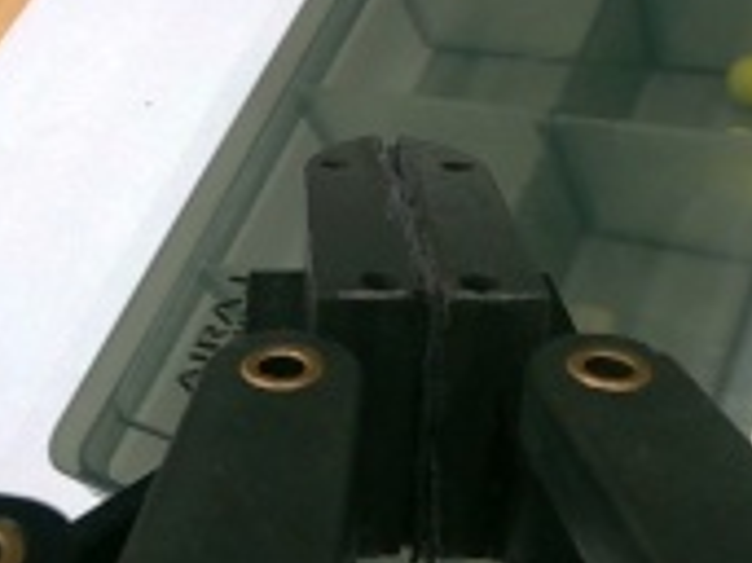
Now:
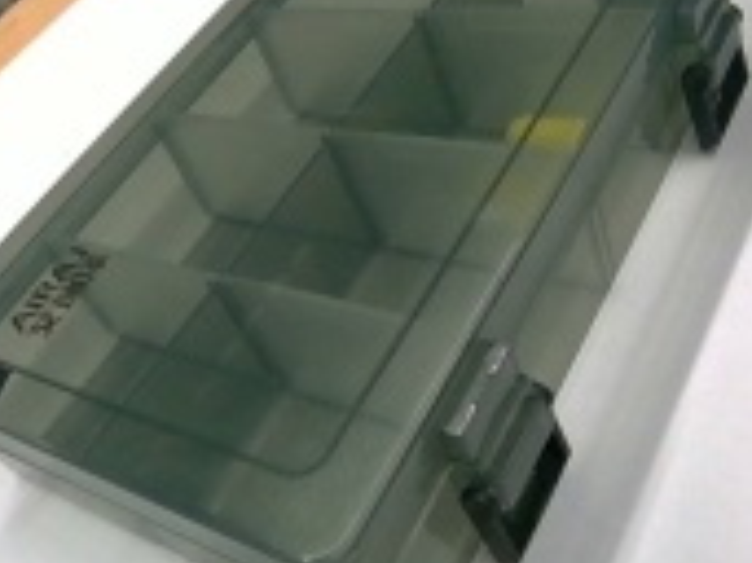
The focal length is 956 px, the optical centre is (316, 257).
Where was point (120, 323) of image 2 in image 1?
hidden
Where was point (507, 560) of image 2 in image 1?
out of view
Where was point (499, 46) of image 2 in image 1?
out of view
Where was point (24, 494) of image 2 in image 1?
hidden
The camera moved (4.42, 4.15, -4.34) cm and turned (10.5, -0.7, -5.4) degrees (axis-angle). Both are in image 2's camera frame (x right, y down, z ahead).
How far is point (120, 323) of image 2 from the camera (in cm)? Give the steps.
Same point in image 1: hidden, so can't triangulate
Depth ~ 20.8 cm
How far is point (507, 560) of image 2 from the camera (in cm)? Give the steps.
Same point in image 1: out of view, so can't triangulate
Depth ~ 17.7 cm
